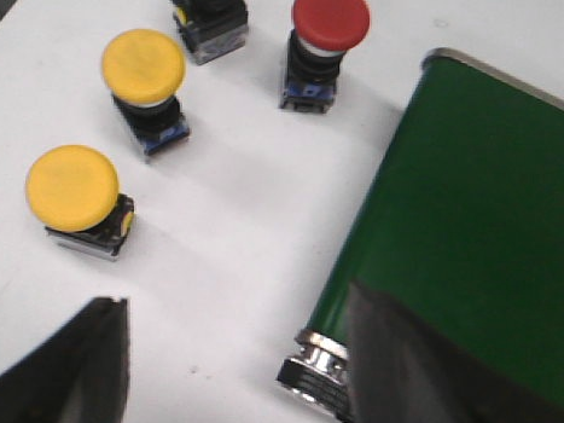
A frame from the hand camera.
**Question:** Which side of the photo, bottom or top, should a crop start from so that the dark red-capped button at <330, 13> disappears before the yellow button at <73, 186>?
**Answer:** top

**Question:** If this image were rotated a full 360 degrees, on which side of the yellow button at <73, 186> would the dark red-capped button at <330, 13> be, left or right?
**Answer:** right

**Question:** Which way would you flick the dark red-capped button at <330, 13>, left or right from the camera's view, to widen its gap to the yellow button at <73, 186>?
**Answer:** right

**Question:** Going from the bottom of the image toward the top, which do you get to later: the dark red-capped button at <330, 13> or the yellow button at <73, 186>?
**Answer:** the dark red-capped button

